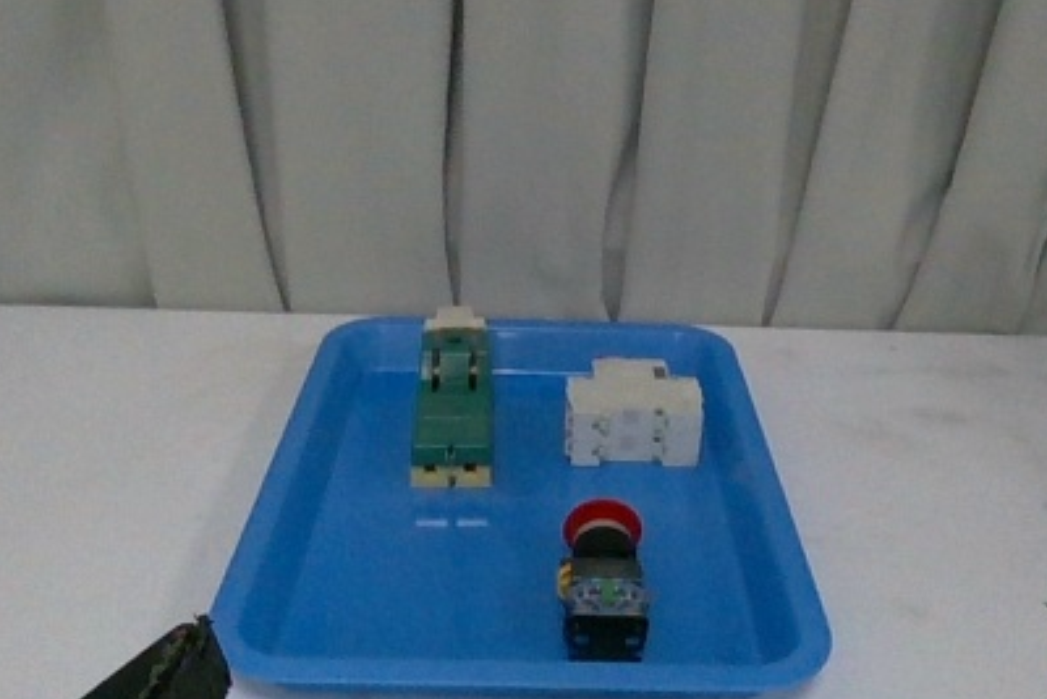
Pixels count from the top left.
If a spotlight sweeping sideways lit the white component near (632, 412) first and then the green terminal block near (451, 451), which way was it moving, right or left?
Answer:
left
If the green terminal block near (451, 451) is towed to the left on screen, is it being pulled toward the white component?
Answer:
no
